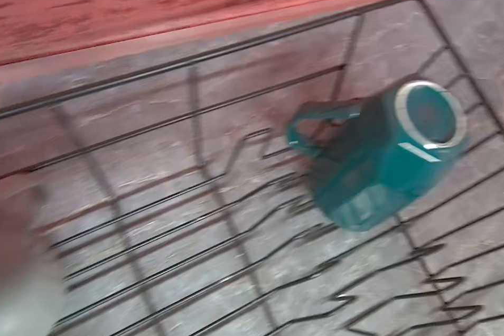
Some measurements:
Pushing the teal mug from its right side in the image, would it travel toward the middle or the edge of the photo?
=> The middle
Which way should the teal mug be pushed to move it toward the nearest side edge of the photo, right or left?
=> Right
